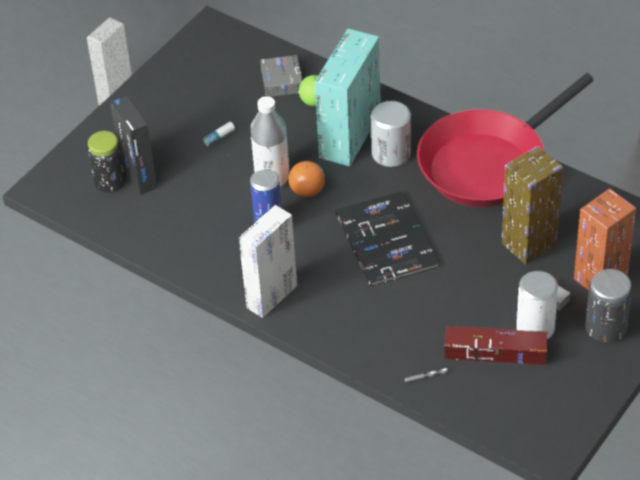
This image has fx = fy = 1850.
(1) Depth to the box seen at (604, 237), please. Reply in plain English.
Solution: The camera depth at the box seen at (604, 237) is 3.19 m.
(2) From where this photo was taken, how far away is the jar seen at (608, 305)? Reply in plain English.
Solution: From the viewpoint of this photo, the jar seen at (608, 305) is 3.17 m away.
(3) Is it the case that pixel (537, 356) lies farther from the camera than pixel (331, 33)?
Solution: no
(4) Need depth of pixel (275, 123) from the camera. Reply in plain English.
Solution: From where the picture was taken, pixel (275, 123) is about 3.40 m away.
